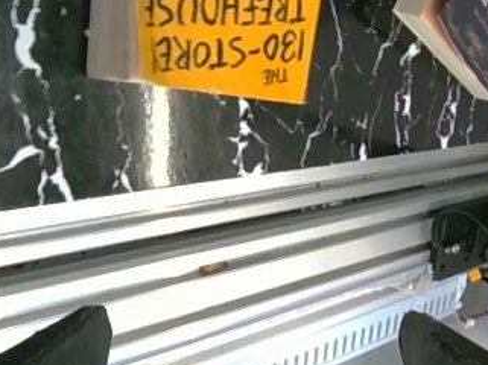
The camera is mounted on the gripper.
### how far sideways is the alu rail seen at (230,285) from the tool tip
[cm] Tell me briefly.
2.0 cm to the left, more or less.

